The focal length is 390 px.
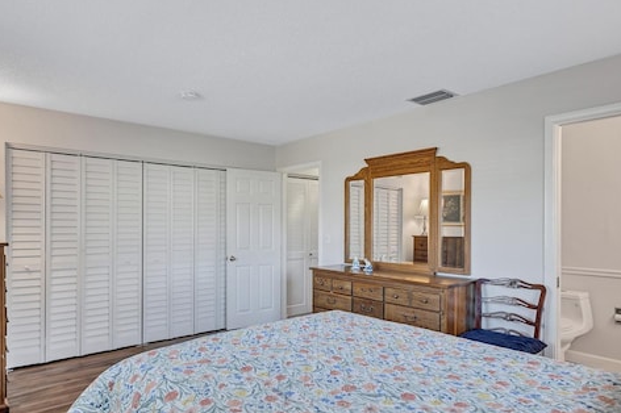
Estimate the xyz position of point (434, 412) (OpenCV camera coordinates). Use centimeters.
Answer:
(38, 64, 120)

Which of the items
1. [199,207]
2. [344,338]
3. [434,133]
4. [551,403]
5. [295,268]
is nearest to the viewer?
[551,403]

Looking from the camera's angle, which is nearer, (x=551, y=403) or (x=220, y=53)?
(x=551, y=403)

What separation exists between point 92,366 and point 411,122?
3.65m

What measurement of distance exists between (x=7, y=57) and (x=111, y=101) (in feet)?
3.04

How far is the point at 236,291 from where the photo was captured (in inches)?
181

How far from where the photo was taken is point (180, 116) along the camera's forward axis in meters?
3.79

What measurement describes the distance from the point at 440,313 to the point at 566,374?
4.53ft

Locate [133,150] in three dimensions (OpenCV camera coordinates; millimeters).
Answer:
(-1828, -568, 4002)

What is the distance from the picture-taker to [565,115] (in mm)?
2783

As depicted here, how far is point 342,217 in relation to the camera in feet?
14.1

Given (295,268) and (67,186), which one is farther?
(295,268)

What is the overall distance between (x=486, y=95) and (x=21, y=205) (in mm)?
4027

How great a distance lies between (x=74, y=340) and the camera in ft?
11.7

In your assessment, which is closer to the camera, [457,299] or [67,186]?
[457,299]

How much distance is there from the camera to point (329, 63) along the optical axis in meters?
2.64

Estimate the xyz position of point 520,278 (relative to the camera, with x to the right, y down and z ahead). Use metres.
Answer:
(1.54, 0.54, 2.97)

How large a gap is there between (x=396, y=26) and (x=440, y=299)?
187 centimetres

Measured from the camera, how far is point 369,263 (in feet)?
12.8

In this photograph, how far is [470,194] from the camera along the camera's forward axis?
329cm

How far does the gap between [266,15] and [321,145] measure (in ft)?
8.50

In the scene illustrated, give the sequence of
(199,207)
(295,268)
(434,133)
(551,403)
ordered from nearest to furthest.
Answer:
(551,403) < (434,133) < (199,207) < (295,268)

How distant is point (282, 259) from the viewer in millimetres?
5062
